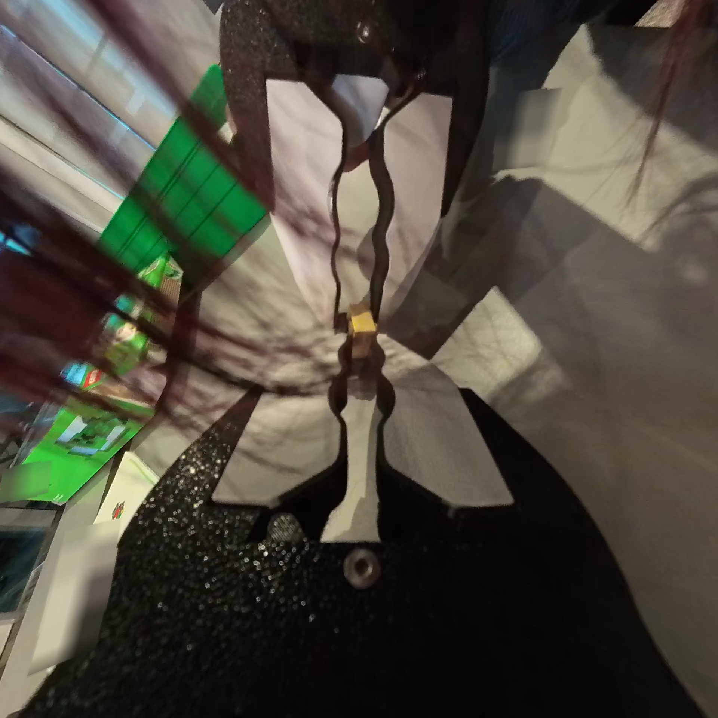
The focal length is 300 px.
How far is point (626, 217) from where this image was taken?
0.12m

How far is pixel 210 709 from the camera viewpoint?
0.04 m

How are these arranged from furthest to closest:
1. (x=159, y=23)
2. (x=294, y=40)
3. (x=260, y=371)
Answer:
(x=159, y=23) > (x=260, y=371) > (x=294, y=40)

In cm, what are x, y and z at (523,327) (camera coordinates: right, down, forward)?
(6.9, -1.3, 12.6)

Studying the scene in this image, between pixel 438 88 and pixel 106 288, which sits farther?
pixel 106 288

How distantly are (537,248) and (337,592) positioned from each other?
0.493ft

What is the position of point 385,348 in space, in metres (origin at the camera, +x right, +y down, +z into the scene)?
(0.010, -0.004, 0.116)

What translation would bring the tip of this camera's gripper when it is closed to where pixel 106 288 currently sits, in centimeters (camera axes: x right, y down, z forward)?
(-27.9, -6.9, 18.9)

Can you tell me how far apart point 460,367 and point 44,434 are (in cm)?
42.9

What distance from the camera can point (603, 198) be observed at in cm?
12.7

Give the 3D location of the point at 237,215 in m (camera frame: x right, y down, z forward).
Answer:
(-0.155, -0.184, 0.386)

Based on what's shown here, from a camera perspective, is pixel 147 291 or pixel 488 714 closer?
pixel 488 714

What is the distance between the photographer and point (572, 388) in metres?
0.11

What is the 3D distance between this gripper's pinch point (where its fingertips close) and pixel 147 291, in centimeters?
34.7

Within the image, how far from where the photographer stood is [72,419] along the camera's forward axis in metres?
0.31

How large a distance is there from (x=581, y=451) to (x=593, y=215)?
0.322 ft

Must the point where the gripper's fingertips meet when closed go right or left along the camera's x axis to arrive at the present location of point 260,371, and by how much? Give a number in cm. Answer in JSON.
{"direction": "left", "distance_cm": 8.2}

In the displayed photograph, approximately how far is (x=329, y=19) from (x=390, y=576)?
0.454ft

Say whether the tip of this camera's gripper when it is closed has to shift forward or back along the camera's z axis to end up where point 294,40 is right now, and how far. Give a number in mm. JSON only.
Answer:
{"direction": "back", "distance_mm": 57}

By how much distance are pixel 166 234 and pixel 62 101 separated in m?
4.15

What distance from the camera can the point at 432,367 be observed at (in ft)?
0.35

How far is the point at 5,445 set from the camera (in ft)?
9.22

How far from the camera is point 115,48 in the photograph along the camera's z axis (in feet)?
8.55

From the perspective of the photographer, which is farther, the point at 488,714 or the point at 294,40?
the point at 294,40

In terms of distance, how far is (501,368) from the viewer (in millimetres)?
125

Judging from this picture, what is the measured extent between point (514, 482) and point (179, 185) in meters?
0.44

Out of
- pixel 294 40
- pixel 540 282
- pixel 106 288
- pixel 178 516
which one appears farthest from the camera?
pixel 106 288
